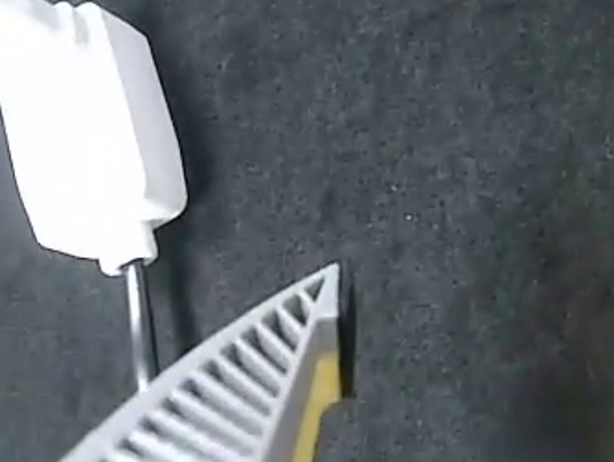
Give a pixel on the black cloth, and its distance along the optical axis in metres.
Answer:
(464, 59), 0.159 metres

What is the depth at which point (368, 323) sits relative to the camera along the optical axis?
0.160 m

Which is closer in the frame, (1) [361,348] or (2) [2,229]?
(1) [361,348]

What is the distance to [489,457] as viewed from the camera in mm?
146

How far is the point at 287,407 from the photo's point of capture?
102 millimetres

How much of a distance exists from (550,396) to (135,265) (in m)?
0.085

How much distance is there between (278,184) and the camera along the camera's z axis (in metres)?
0.173

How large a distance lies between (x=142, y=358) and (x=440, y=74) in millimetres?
81

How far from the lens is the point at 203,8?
18.9cm

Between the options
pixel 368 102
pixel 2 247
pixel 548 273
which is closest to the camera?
pixel 548 273

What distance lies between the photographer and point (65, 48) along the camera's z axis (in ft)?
0.563

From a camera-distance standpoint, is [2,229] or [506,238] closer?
[506,238]

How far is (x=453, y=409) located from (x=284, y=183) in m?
0.056

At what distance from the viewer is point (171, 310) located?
0.180m

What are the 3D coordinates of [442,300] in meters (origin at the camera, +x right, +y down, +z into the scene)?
(0.025, 0.013, 0.154)

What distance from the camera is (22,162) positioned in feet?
0.582

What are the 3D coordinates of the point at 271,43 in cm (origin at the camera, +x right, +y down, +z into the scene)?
(-0.8, -4.0, 18.0)

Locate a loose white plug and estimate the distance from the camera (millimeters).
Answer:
(87, 122), 171 millimeters
